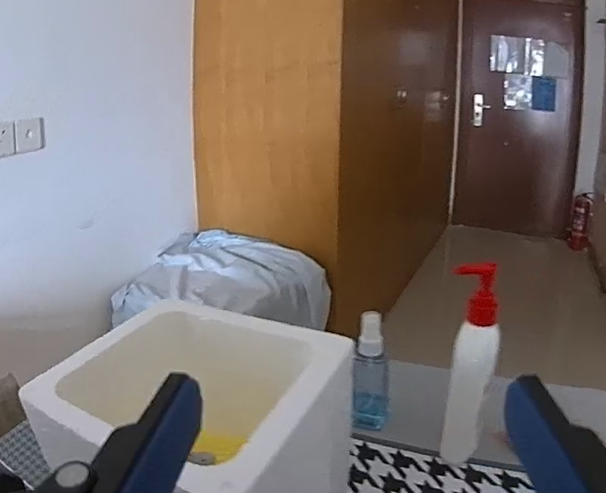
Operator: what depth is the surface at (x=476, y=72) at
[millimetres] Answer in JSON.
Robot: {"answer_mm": 3380}
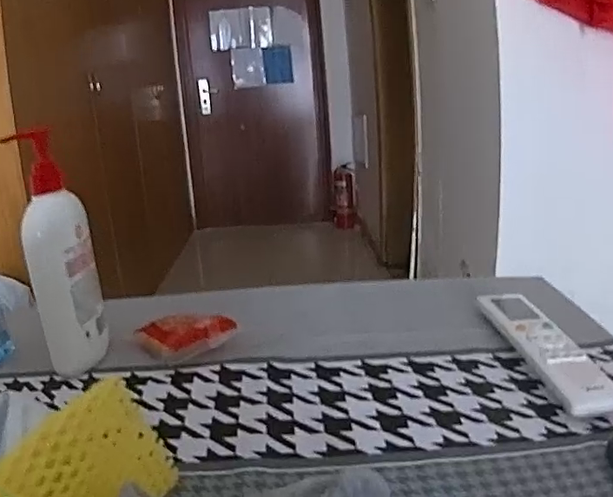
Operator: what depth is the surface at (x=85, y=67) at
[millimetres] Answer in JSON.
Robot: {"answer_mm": 1859}
